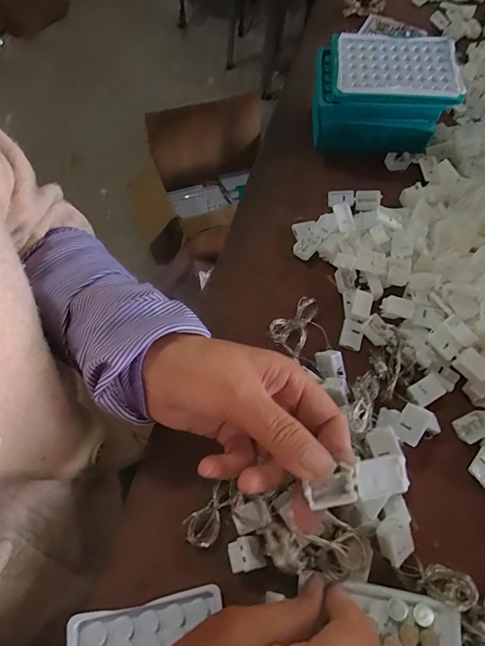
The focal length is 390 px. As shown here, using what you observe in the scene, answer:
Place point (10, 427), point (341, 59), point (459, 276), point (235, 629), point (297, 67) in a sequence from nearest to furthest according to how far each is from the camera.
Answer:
point (235, 629) → point (10, 427) → point (459, 276) → point (341, 59) → point (297, 67)

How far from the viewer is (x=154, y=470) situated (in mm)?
296

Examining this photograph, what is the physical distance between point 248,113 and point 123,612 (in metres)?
1.400

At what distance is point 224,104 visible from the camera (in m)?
1.304

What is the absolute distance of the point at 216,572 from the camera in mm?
256

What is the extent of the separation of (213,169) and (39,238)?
117.0 cm

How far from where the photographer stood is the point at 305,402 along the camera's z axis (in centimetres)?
23.3

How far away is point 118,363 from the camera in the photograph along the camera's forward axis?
221 millimetres

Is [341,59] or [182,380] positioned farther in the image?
[341,59]

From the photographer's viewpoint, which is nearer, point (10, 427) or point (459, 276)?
point (10, 427)

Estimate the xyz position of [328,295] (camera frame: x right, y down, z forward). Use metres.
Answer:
(0.084, -0.027, 0.375)

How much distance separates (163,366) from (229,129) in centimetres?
131.1

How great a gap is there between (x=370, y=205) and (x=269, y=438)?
0.321 meters

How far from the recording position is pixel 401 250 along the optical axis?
370mm

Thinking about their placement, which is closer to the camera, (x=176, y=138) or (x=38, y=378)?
(x=38, y=378)

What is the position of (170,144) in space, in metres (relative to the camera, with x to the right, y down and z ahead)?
(-0.245, -0.602, 1.305)

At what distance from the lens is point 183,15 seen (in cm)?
220.6

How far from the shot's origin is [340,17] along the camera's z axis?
653 millimetres

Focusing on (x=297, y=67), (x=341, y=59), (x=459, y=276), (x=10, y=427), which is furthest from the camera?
(x=297, y=67)

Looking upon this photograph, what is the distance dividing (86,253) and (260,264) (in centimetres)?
16.5

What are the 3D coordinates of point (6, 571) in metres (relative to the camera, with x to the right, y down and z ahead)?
(-0.162, 0.171, 0.266)

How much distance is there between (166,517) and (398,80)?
0.464m

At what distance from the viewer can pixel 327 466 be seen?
195 mm
